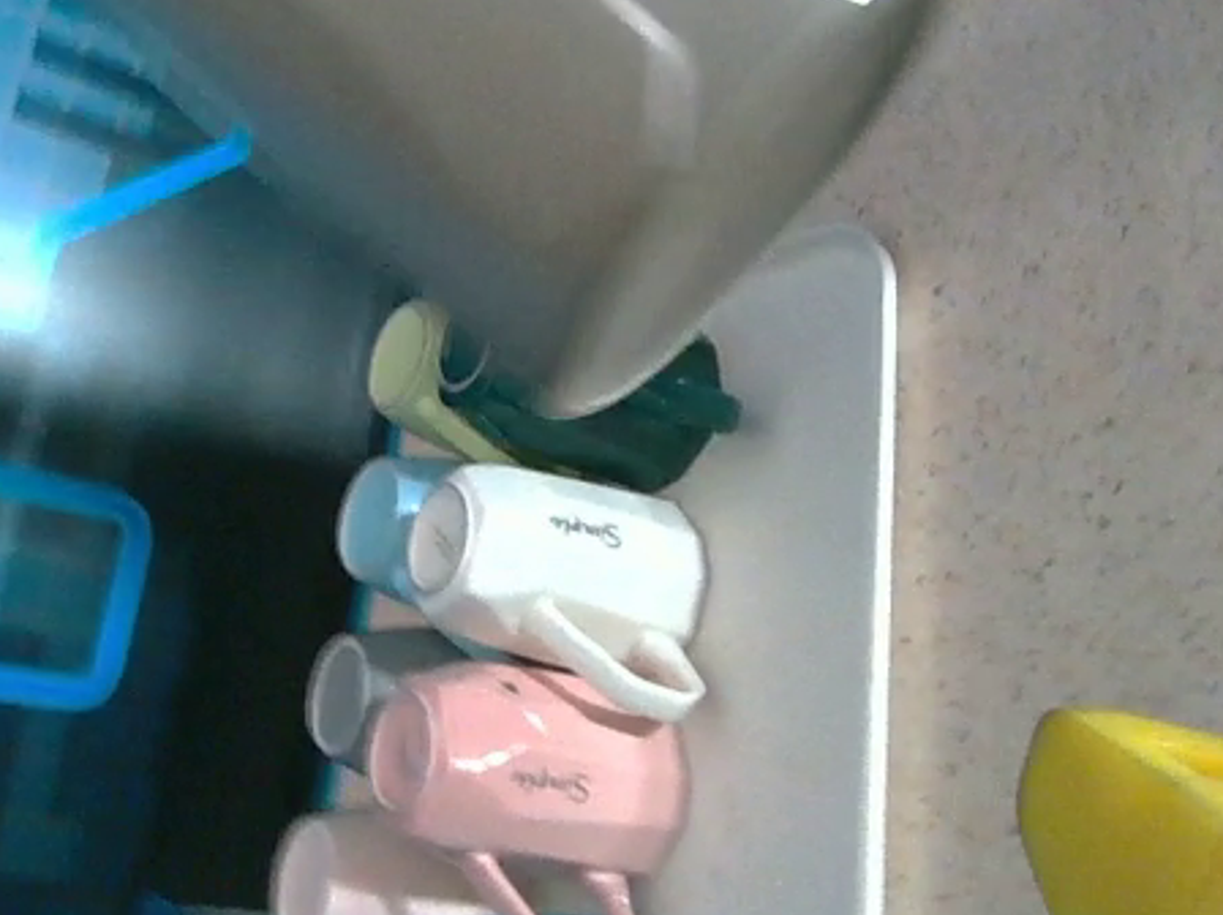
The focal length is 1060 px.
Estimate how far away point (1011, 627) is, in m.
0.339
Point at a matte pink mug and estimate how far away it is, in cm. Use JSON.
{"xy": [497, 761], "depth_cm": 39.1}
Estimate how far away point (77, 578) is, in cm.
65.2
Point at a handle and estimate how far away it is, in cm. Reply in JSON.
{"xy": [486, 875], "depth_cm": 39.3}
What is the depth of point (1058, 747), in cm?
8.8
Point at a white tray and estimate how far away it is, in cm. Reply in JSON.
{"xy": [764, 905], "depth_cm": 38.2}
